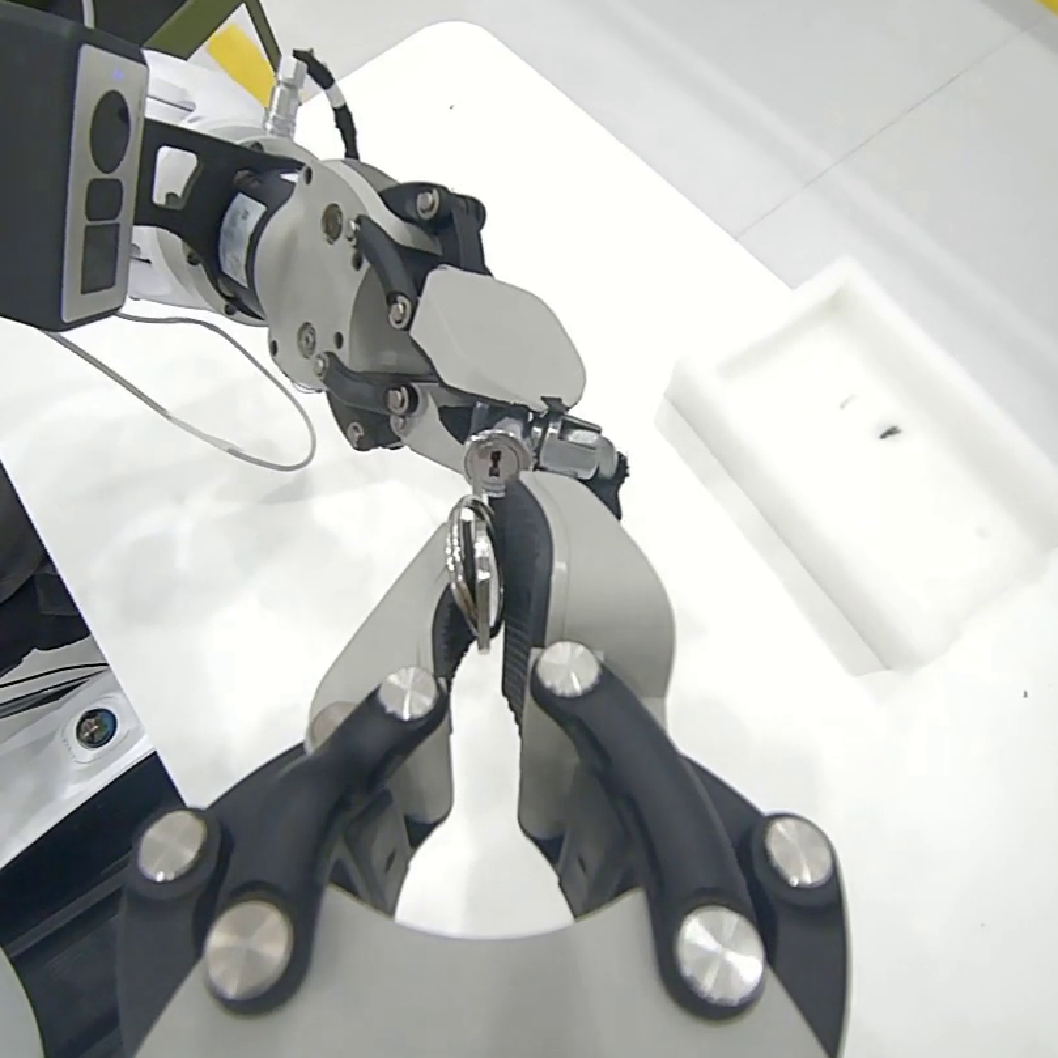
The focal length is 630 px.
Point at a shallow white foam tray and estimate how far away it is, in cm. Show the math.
Position in the image: (912, 505)
Edges: (766, 333), (984, 604)
Span in pixels = √((984 − 766)² + (604 − 333)²) = 348 px
Actual span ≈ 24.1 cm
Distance = focal length × actual span / span in pixels = 630 × 24.1 / 348 = 43.6 cm
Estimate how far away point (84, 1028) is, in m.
0.620
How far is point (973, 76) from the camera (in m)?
1.331
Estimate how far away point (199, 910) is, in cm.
6.2
